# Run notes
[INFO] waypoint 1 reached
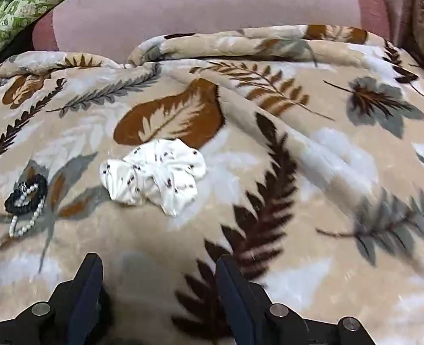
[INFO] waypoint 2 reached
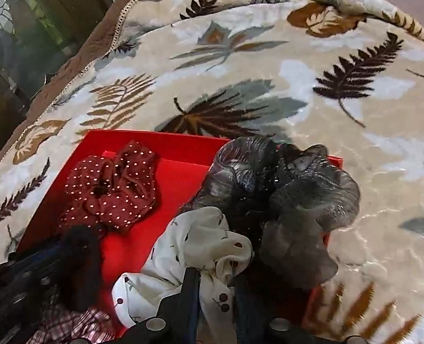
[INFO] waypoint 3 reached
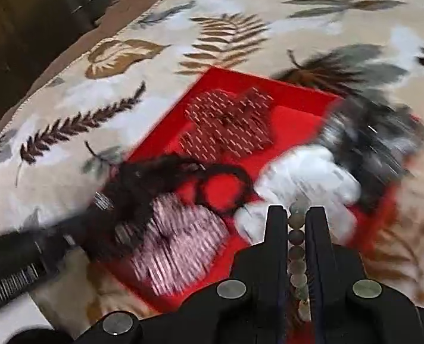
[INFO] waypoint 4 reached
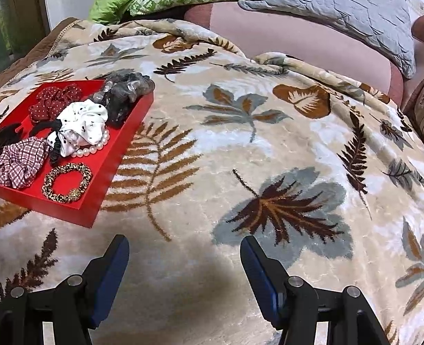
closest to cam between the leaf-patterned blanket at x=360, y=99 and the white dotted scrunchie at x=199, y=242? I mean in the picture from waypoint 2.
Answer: white dotted scrunchie
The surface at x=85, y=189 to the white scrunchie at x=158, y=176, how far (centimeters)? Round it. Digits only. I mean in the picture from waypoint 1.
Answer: 9
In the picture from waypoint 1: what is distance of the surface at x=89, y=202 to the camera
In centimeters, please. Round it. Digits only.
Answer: 22
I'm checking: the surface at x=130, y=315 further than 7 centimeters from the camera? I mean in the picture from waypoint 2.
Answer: Yep
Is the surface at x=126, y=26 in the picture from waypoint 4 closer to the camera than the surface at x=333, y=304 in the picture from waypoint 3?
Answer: Nope
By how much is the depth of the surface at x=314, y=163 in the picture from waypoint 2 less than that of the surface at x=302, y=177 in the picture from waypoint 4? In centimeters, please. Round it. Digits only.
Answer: 13
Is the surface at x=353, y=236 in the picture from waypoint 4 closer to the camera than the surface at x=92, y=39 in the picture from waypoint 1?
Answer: Yep
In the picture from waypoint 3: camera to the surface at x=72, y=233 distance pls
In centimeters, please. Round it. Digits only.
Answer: 20
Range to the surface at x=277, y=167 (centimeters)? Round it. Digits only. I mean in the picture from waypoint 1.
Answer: 24
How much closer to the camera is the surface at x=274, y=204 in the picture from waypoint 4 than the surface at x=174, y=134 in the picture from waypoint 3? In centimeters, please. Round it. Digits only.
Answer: 17
